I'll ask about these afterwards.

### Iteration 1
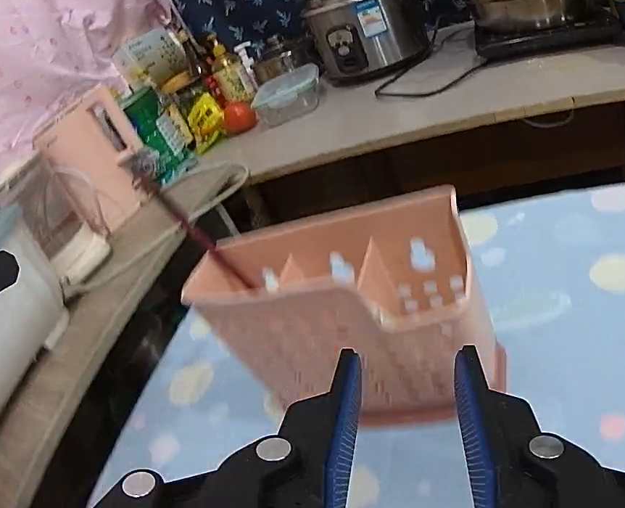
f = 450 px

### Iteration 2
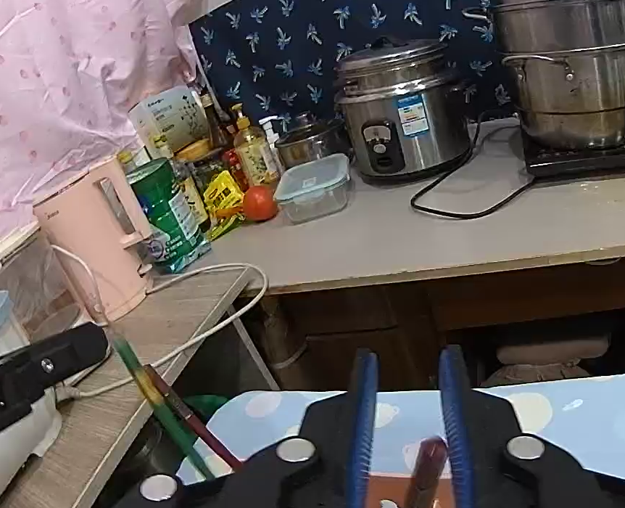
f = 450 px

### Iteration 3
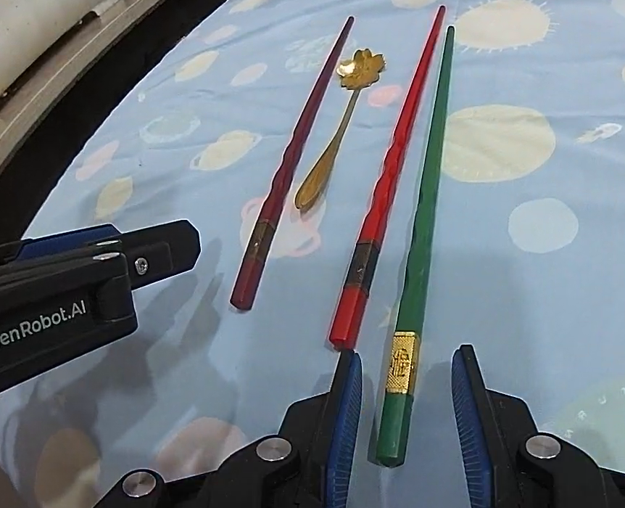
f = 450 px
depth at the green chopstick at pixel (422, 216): 16 centimetres
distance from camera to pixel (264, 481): 7 centimetres
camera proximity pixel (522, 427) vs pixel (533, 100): pixel (522, 427)
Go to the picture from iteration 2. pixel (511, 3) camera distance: 58 centimetres
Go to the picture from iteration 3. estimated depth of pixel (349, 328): 14 centimetres
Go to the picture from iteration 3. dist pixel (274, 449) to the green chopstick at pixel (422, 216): 11 centimetres
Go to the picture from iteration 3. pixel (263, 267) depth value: 18 centimetres
